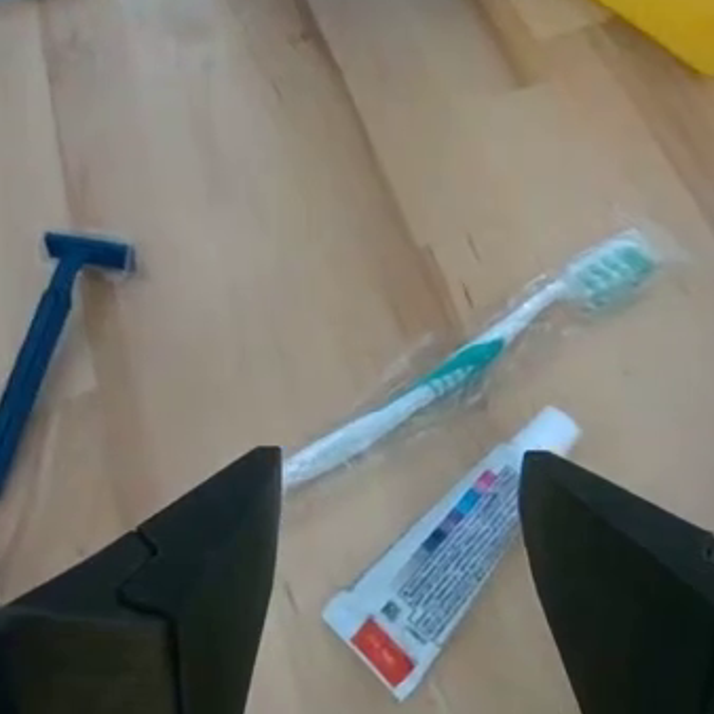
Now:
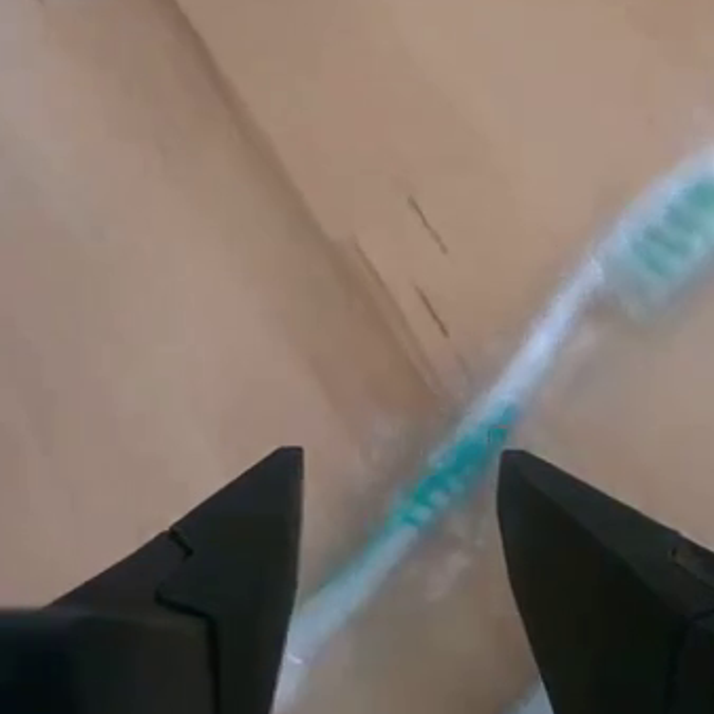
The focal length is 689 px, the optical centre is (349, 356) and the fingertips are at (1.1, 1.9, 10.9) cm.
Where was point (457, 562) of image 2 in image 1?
[451, 414]
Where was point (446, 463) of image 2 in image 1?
[457, 361]
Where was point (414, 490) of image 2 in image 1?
[435, 370]
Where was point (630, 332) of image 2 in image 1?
[574, 320]
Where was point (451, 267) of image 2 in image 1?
[480, 268]
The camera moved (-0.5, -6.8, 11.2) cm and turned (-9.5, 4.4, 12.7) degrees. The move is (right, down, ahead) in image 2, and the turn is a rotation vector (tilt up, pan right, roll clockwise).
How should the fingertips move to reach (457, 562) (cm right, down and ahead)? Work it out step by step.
In image 1: (451, 414)
Lens distortion: small
Without the rotation = (451, 414) rotated by (9.5, -4.4, -12.7) degrees = (395, 282)
Shift in y = 282 − 562 = -280 px
Pixels from centre = 282 − 356 = -74 px
Depth = (focal length × move down − pixels from centre × move ahead) / shift = (689 × (-6.8) − (-74) × 11.2) / (-280) = (-4685.2 − (-828.8)) / (-280) = -3856.4 / (-280) = 13.8 cm
Right of the camera = (x − centre x) × depth / focal length = (457 − 349) × 13.8 / 689 = 2.2 cm
Down from the camera = (y − centre y) × depth / focal length = (562 − 356) × 13.8 / 689 = 4.1 cm
Offset = (right, down, depth) − fingertips = (2.2, 4.1, 13.8) − (1.1, 1.9, 10.9) = (1.1, 2.2, 2.9) cm
Would the fingertips close on that exact spot? no
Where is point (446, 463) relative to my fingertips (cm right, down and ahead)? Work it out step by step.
In image 1: (457, 361)
Lens distortion: small
Without the rotation = (457, 361) rotated by (9.5, -4.4, -12.7) degrees = (391, 229)
Shift in y = 229 − 463 = -234 px
Pixels from centre = 229 − 356 = -127 px
Depth = (focal length × move down − pixels from centre × move ahead) / shift = (689 × (-6.8) − (-127) × 11.2) / (-234) = (-4685.2 − (-1422.4)) / (-234) = -3262.8 / (-234) = 13.9 cm
Right of the camera = (x − centre x) × depth / focal length = (446 − 349) × 13.9 / 689 = 2.0 cm
Down from the camera = (y − centre y) × depth / focal length = (463 − 356) × 13.9 / 689 = 2.2 cm
Offset = (right, down, depth) − fingertips = (2.0, 2.2, 13.9) − (1.1, 1.9, 10.9) = (0.9, 0.3, 3.0) cm
Would the fingertips close on that exact spot? no
